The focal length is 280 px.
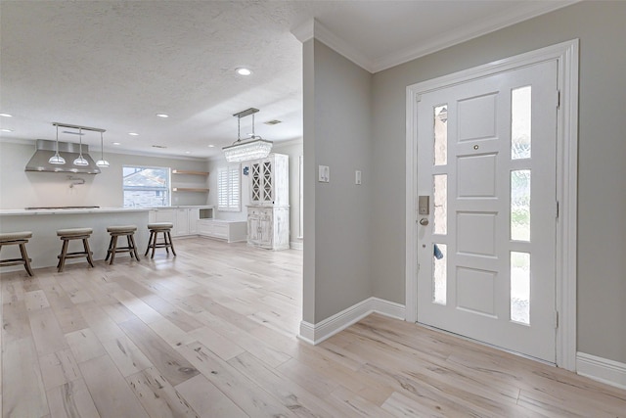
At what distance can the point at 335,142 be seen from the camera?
2373 mm

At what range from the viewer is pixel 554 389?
164 cm

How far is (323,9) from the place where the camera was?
196cm

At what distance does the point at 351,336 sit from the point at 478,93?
85.8 inches

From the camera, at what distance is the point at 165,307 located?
2.89 meters

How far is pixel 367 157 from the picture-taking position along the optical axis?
274 centimetres

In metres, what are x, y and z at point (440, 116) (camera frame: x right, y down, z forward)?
(1.08, -0.78, 2.36)

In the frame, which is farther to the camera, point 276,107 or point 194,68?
point 276,107

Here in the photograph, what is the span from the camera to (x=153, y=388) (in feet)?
5.38

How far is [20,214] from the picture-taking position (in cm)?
435

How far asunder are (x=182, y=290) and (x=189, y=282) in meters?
0.35

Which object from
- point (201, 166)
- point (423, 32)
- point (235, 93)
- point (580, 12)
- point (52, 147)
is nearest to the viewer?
point (580, 12)

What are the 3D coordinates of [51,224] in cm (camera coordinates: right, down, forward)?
(-445, 27, 471)

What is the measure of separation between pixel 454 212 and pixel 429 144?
62 cm

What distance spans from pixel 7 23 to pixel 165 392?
289cm

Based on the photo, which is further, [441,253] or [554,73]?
[441,253]

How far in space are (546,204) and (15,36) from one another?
427cm

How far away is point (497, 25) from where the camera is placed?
2.04 meters

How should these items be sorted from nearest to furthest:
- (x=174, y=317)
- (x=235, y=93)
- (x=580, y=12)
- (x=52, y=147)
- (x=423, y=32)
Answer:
(x=580, y=12)
(x=423, y=32)
(x=174, y=317)
(x=235, y=93)
(x=52, y=147)

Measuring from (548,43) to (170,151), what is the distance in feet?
26.6

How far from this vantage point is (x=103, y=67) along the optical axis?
9.23ft

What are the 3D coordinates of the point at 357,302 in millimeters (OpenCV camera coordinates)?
(420, 887, 2617)
